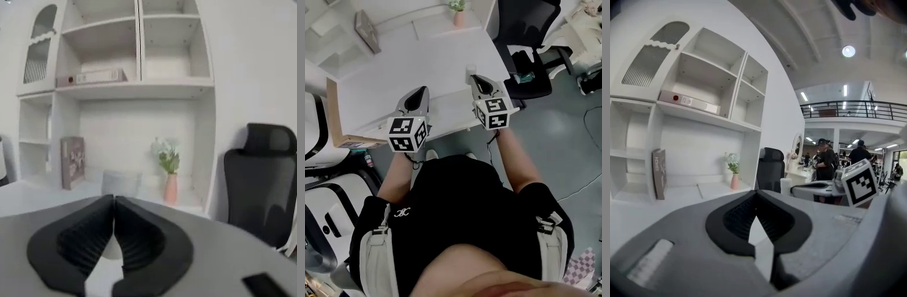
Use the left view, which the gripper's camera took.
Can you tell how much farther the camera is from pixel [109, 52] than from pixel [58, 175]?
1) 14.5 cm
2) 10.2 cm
2
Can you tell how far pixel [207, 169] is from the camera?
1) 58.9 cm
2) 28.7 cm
1
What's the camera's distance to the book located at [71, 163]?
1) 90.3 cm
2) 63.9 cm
2
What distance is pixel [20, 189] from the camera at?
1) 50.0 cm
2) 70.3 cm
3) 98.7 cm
1
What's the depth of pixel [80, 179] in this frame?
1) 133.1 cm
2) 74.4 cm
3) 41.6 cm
2
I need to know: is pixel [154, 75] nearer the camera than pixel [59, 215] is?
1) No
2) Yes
1
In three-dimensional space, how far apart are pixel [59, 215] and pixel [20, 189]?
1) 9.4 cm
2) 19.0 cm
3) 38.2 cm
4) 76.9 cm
4
